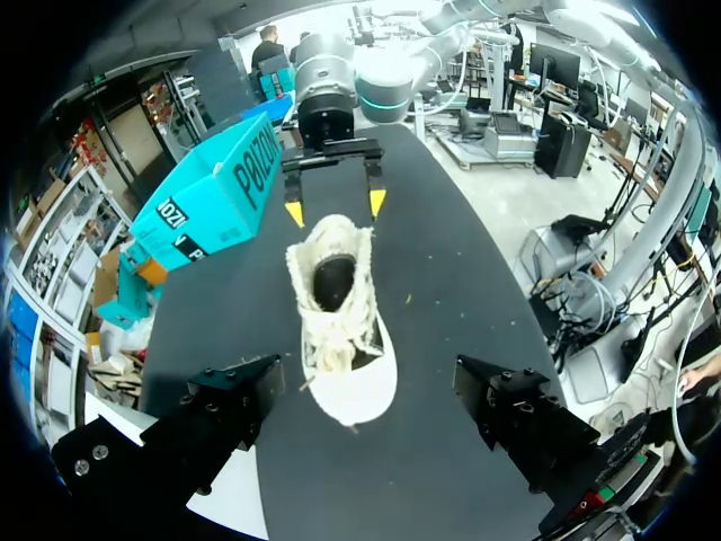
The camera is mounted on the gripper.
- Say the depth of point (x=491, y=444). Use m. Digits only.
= 0.061
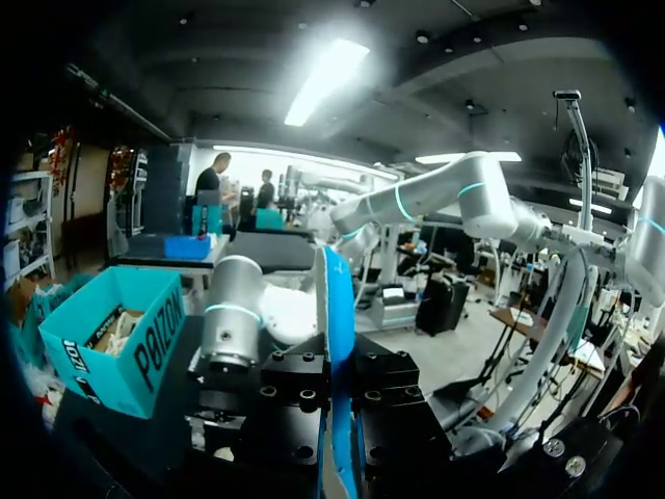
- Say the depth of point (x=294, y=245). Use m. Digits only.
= 1.980
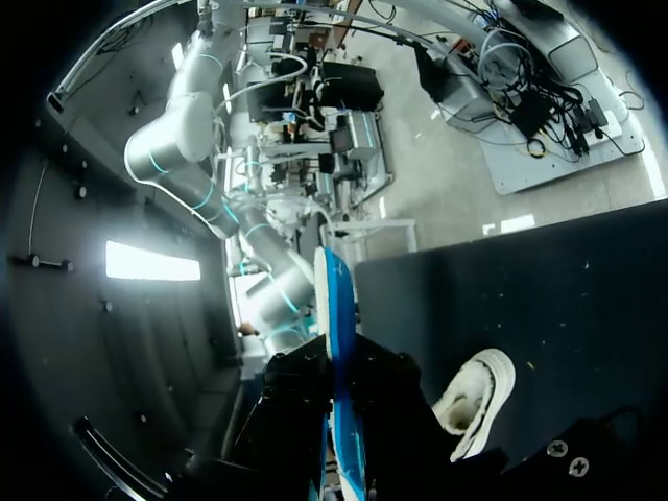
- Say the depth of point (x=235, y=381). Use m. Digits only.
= 4.432
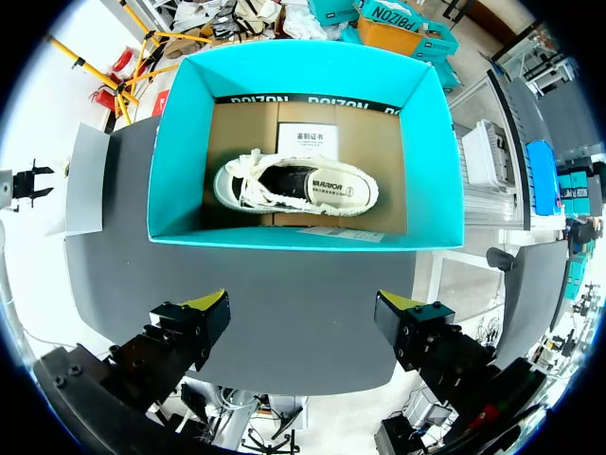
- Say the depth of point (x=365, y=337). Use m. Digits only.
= 0.354
